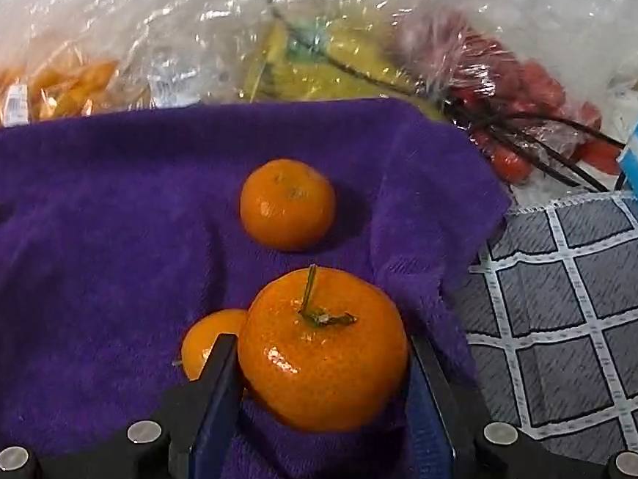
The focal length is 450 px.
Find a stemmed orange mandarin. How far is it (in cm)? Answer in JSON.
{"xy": [323, 348], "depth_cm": 10.1}
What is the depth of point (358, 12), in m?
0.23
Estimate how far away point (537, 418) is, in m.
0.14
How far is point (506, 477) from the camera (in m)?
0.06
